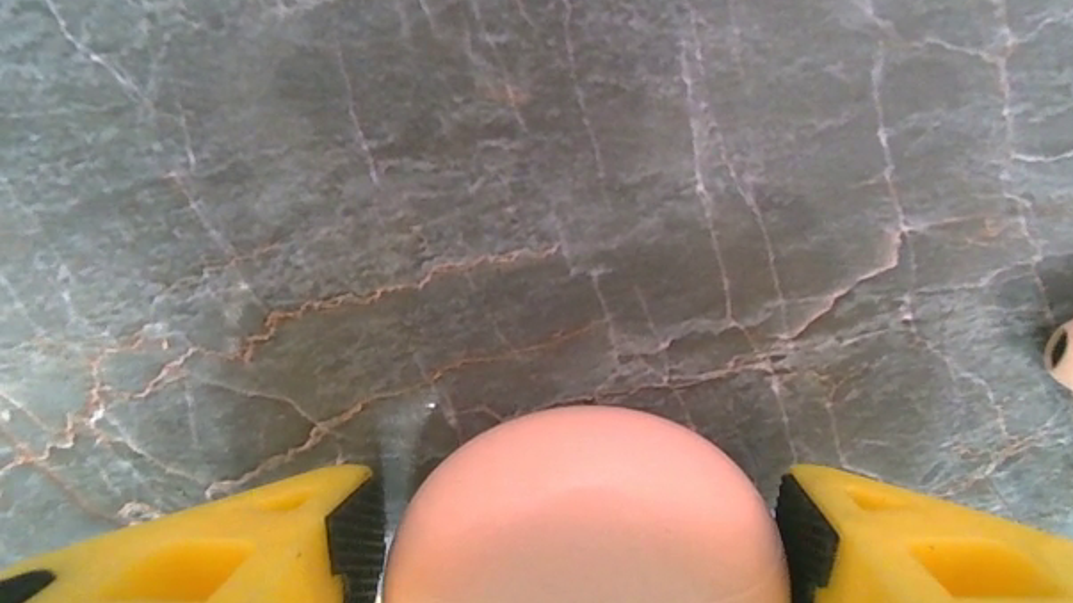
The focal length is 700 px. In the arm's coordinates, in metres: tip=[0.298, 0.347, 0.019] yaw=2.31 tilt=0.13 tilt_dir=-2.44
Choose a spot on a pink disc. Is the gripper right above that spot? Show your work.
Pink disc: pixel (588, 534)
Spot straight below the gripper: (579, 495)
Gap right in the picture: about 0.000 m
Gap up in the picture: about 0.009 m (measured in the arm's xy plane; from this camera angle, the point appears below the landing spot)
Picture right, in the arm's axes = (cos(yaw), sin(yaw)) = (cos(2.31), sin(2.31)) = (-0.674, 0.739)
Picture up, in the arm's axes = (-sin(yaw), cos(yaw)) = (-0.739, -0.674)
Move = gap right * picture right + gap up * picture up = 0.000 * (-0.674, 0.739) + 0.009 * (-0.739, -0.674) = (-0.007, -0.006) m
Goal = tip + move = (0.298, 0.347) + (-0.007, -0.006) = (0.291, 0.341) m
Distance to move = sqrt((-0.007)^2 + (-0.006)^2) = 0.009 m
Lined up (within 0.02 m)? 0.009 < 0.02, so yes
